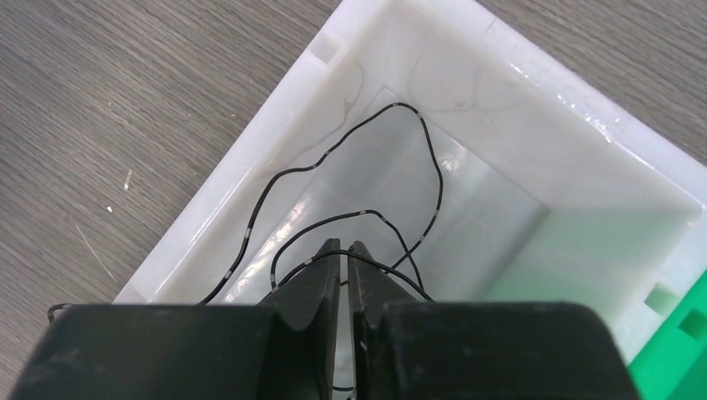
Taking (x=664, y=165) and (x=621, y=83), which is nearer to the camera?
(x=664, y=165)

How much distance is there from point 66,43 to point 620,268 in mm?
264

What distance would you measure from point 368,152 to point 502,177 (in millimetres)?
65

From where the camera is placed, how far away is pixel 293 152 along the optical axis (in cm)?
12.5

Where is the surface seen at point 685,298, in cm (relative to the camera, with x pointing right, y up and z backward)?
(9.3, -2.6, -9.8)

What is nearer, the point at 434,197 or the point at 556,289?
the point at 556,289

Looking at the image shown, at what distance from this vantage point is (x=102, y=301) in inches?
7.15

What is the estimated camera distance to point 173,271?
0.349ft

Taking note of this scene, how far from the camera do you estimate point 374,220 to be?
0.174 meters

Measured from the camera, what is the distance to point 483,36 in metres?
0.099

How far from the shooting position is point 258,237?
175 mm

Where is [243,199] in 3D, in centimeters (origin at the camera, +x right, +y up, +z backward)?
(-3.3, 0.2, -11.3)

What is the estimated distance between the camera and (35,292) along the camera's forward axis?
7.22 inches

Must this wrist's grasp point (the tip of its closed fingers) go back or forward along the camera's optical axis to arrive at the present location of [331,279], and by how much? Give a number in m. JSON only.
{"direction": "back", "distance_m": 0.043}

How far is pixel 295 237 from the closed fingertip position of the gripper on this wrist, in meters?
0.034

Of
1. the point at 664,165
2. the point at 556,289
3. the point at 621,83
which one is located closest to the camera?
the point at 664,165

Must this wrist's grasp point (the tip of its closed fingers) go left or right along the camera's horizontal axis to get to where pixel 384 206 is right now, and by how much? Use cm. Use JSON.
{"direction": "right", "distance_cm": 2.0}

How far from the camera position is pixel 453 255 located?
0.172m

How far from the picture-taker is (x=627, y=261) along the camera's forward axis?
0.365 feet

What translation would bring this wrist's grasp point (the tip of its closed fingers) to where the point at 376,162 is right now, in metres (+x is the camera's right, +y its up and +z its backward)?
(0.016, 0.038, -0.025)

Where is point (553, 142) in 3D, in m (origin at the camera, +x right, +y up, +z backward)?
(0.068, 0.021, -0.119)

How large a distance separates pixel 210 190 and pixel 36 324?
0.512ft

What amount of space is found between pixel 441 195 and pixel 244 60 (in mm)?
118

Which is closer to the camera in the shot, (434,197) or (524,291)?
(524,291)

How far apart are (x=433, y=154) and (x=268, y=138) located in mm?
92

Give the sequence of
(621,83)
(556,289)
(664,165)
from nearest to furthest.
1. (664,165)
2. (556,289)
3. (621,83)

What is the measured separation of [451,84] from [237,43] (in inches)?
4.44
